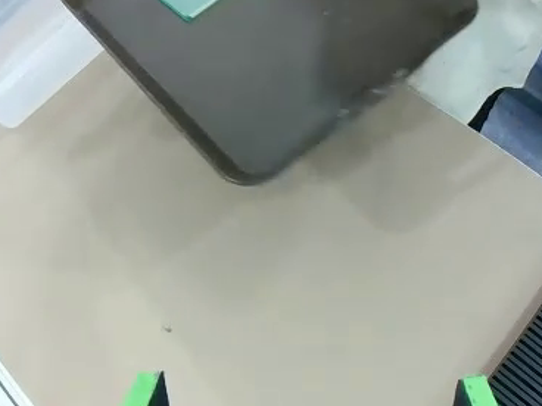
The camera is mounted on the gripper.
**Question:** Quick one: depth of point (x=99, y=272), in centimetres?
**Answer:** 60.7 centimetres

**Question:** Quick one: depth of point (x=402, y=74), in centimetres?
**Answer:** 44.4 centimetres

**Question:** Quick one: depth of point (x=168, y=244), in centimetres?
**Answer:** 60.6 centimetres

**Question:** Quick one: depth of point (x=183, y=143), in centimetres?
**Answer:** 65.6 centimetres

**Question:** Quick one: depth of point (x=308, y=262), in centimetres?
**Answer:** 57.1 centimetres

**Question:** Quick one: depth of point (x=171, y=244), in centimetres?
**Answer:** 60.5 centimetres

